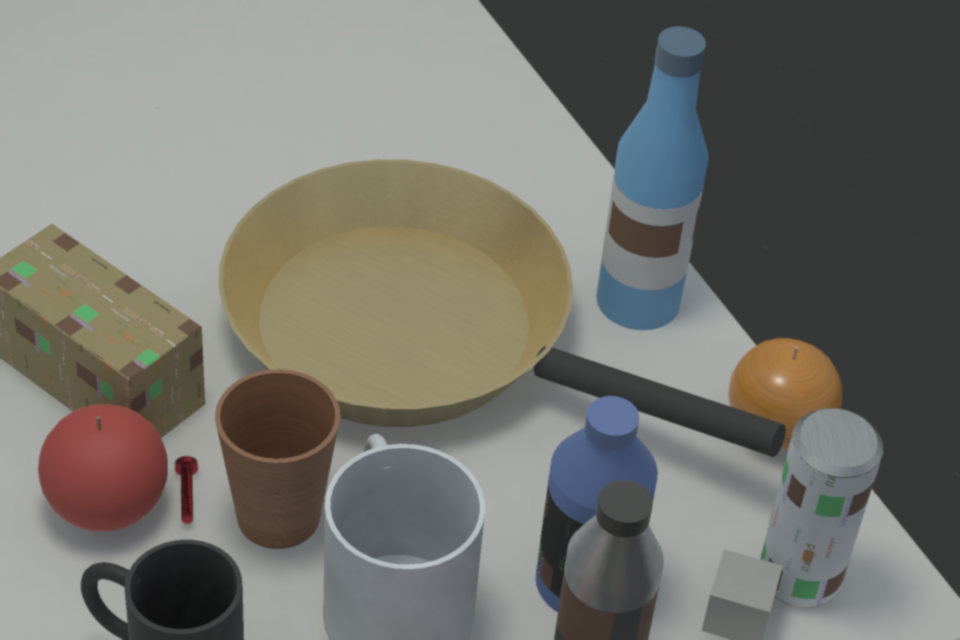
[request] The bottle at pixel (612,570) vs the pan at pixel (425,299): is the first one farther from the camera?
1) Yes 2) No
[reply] 2
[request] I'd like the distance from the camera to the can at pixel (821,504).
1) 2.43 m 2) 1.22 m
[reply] 2
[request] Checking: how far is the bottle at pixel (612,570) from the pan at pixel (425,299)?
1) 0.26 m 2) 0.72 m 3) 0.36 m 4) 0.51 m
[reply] 3
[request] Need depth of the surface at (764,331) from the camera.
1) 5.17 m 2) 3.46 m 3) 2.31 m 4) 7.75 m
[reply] 3
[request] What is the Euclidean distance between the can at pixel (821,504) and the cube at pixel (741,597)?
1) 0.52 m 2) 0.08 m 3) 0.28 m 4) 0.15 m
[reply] 2
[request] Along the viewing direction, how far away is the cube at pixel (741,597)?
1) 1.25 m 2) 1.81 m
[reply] 1
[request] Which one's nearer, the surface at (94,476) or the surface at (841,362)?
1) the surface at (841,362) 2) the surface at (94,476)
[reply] 2
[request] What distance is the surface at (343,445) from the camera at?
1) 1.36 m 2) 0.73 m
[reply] 1
